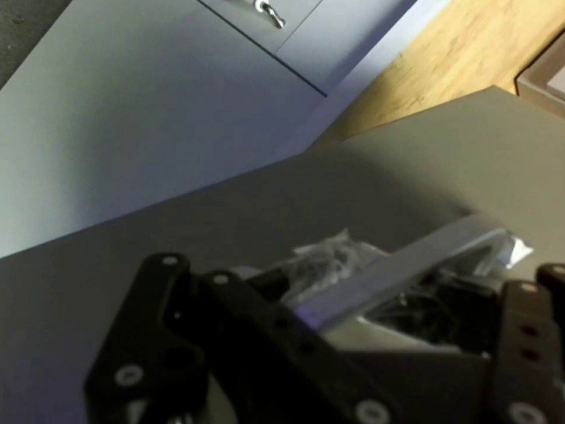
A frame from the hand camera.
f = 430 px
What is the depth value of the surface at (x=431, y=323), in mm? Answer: 141
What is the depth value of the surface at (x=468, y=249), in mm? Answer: 150
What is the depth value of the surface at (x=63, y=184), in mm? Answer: 555
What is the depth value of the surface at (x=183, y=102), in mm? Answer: 497
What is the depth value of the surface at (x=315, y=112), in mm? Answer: 371
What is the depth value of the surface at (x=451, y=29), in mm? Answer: 389
